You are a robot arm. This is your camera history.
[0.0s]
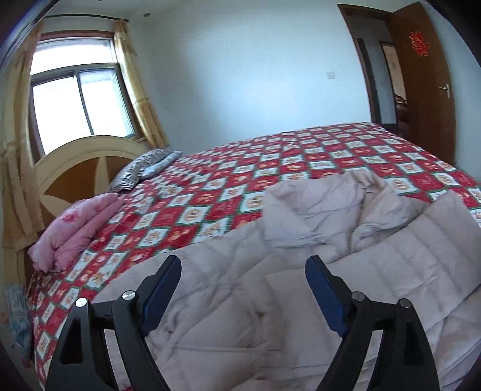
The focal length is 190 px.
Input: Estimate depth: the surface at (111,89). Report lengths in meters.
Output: Around 1.30 m
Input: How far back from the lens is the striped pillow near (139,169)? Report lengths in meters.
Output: Around 1.17 m
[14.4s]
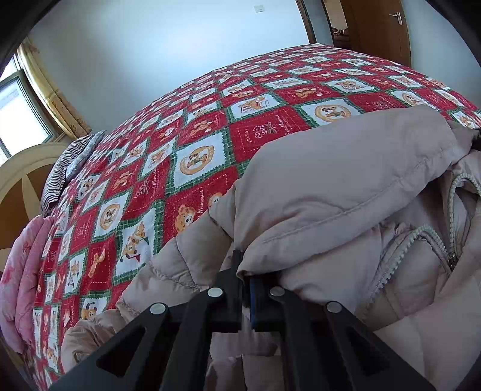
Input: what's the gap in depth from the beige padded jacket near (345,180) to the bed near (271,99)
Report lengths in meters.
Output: Around 0.19 m
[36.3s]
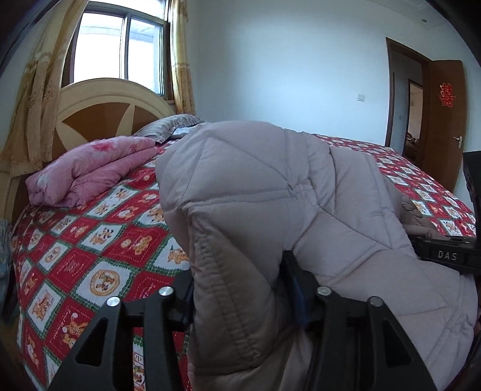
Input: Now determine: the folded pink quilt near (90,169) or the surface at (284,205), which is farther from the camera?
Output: The folded pink quilt near (90,169)
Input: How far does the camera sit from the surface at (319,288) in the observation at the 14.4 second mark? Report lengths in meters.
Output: Around 0.07 m
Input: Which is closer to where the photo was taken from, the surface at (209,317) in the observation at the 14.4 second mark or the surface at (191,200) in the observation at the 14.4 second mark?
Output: The surface at (209,317) in the observation at the 14.4 second mark
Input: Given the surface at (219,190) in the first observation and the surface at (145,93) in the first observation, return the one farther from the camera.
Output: The surface at (145,93) in the first observation
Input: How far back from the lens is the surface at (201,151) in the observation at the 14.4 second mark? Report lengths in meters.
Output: Around 0.24 m
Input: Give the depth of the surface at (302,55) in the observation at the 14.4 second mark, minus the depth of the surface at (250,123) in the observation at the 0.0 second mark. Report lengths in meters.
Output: -1.55 m
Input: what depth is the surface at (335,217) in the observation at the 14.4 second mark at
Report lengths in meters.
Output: Around 0.08 m
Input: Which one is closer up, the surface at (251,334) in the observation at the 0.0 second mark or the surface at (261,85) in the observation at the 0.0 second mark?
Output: The surface at (251,334) in the observation at the 0.0 second mark
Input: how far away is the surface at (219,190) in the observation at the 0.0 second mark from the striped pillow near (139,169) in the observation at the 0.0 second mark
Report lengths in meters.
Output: Around 0.89 m
